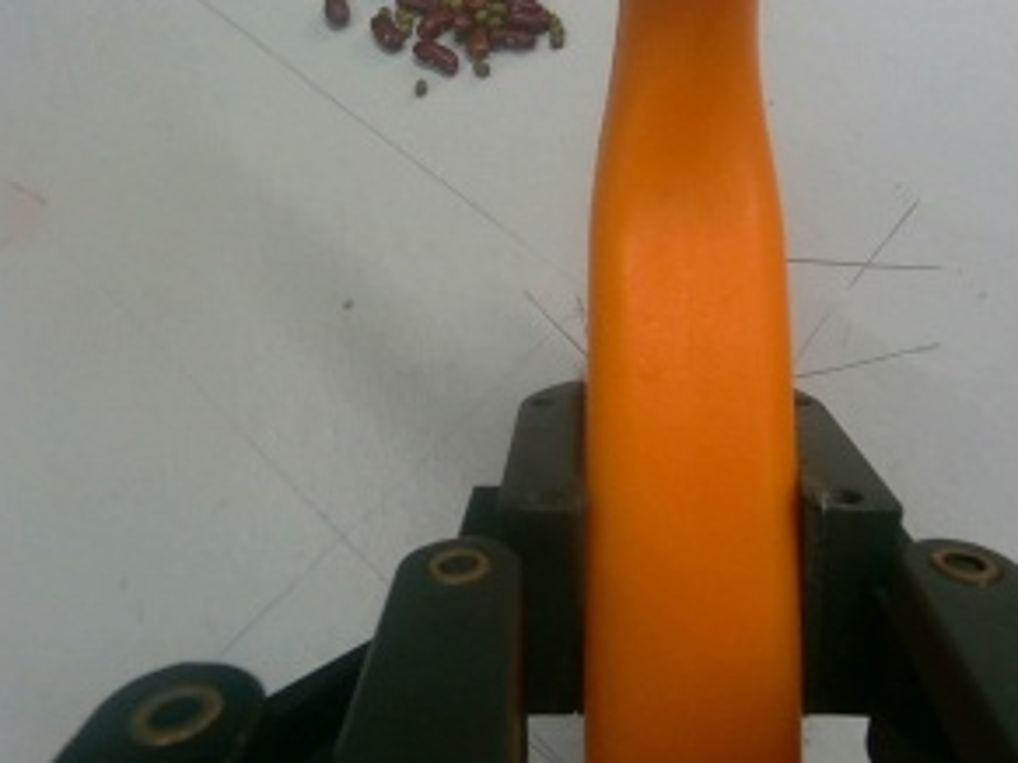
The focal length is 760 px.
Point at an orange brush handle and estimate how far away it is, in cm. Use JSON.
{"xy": [694, 558], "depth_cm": 7.7}
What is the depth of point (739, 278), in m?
0.084
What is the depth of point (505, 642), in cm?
6.1
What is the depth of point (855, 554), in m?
0.076
